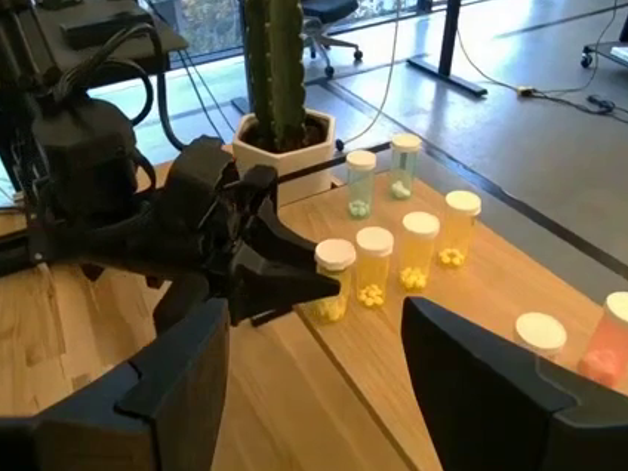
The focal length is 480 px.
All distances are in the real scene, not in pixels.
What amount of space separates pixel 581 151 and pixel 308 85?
1649 mm

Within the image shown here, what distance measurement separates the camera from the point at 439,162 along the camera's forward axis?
7.944 ft

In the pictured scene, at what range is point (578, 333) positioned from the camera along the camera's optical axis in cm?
35.5

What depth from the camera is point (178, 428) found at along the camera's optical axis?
0.07 meters

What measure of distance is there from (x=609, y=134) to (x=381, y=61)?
1.57m

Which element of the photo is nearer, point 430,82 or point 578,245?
point 578,245

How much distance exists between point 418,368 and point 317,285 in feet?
0.77

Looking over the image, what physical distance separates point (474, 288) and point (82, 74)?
1.140 feet

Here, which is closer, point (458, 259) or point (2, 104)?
point (458, 259)

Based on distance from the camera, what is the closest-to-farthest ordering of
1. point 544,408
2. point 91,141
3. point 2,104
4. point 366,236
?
point 544,408 → point 91,141 → point 366,236 → point 2,104

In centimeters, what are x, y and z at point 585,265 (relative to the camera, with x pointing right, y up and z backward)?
(99.1, -11.1, -182.6)

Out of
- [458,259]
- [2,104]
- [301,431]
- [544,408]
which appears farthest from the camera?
[2,104]

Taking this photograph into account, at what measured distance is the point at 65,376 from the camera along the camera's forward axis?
496 mm

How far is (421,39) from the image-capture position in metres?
3.75

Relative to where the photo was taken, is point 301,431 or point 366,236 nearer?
point 366,236

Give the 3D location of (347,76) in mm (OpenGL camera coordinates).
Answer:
(223, 1100, -3323)

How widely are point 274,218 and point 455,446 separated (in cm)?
29.6

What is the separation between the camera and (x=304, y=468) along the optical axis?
0.42m

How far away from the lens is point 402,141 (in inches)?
18.04

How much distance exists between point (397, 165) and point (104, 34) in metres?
0.80

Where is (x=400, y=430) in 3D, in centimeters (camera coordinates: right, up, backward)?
(5.2, -11.9, -29.7)

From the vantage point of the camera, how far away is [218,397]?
0.302 ft

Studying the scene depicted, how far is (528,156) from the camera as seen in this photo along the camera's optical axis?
8.066ft
